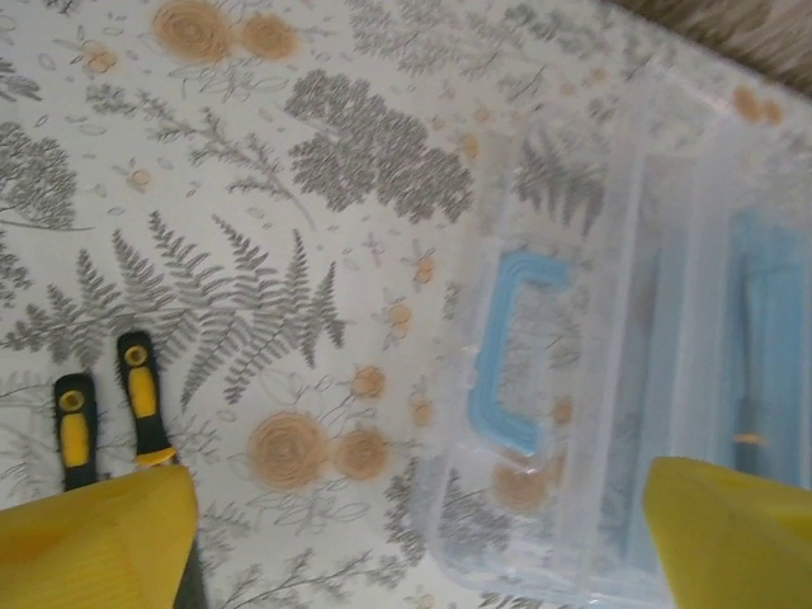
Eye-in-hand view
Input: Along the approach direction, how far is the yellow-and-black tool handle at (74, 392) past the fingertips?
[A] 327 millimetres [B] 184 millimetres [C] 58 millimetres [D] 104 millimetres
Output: [D]
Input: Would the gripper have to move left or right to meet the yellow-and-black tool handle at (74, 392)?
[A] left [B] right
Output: [A]
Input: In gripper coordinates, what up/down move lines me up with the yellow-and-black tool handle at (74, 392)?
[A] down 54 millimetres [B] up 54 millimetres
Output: [A]
